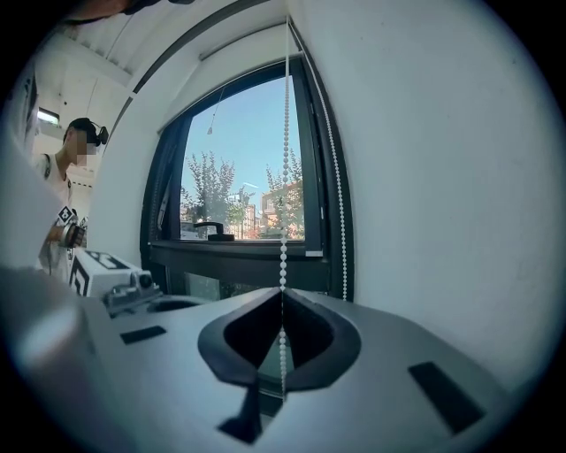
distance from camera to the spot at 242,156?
It's 42.1 cm away.

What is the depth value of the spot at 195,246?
Its depth is about 33.8 cm.

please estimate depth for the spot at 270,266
It's about 27.9 cm away.

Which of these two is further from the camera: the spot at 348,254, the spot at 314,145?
The farther one is the spot at 314,145.

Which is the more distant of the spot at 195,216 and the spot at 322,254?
The spot at 195,216 lies farther out.

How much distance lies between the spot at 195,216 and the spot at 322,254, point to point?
roughly 52.1 cm

